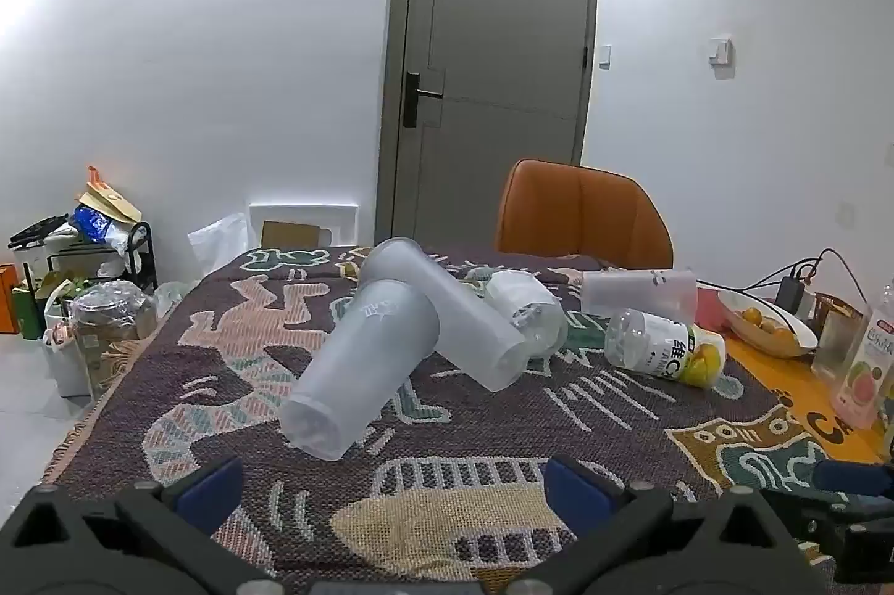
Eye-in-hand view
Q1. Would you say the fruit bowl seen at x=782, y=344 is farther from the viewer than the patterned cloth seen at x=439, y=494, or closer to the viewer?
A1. farther

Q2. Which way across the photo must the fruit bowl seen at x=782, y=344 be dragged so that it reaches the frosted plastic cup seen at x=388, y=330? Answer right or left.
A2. left

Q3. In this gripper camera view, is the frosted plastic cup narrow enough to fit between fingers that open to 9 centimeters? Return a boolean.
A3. true

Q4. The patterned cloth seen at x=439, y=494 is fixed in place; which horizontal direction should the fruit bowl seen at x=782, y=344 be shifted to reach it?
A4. left

